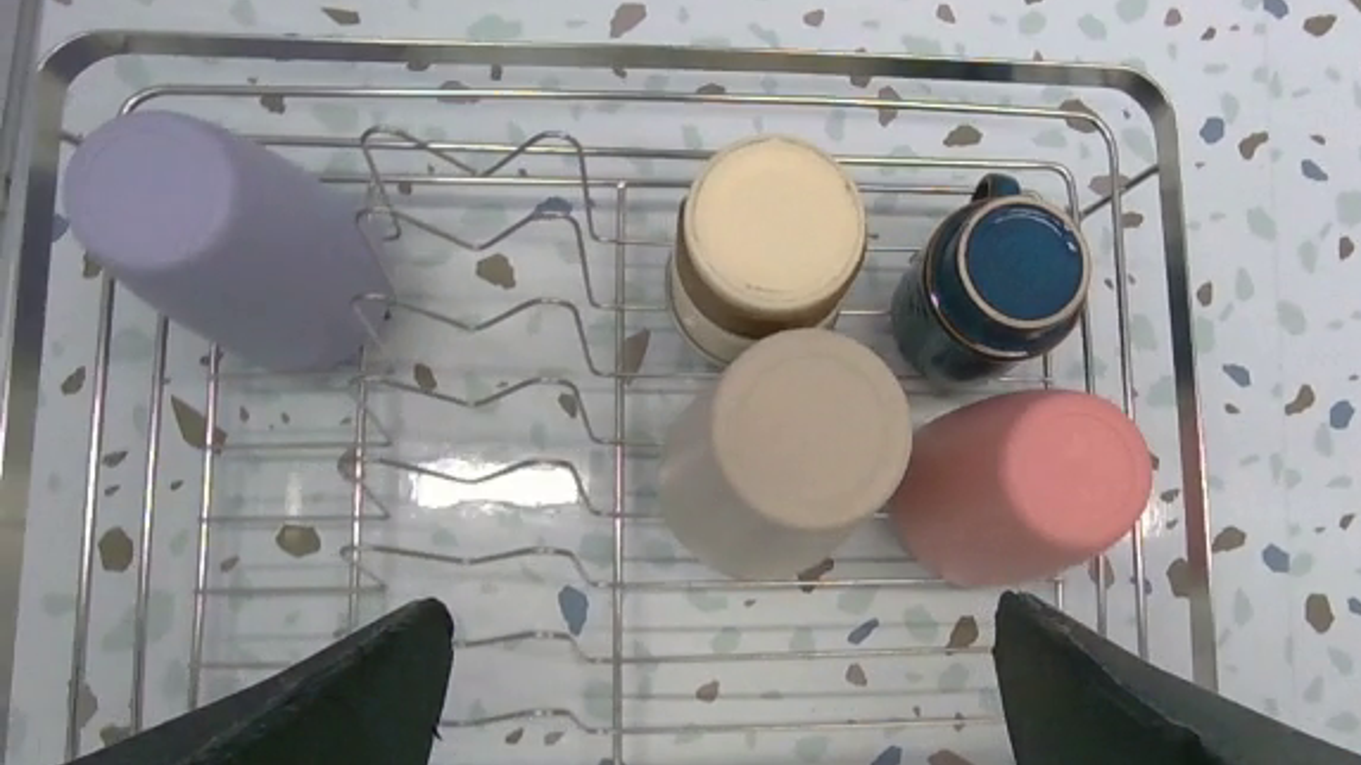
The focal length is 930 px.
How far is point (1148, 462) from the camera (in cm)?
30.4
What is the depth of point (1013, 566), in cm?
33.1
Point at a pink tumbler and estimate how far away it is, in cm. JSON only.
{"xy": [1027, 481], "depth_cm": 29.9}
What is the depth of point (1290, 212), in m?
0.467
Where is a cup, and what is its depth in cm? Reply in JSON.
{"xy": [789, 452], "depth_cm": 26.7}
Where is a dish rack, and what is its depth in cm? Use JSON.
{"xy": [690, 759], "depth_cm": 40.6}
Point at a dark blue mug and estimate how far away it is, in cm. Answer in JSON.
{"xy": [989, 295], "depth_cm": 33.2}
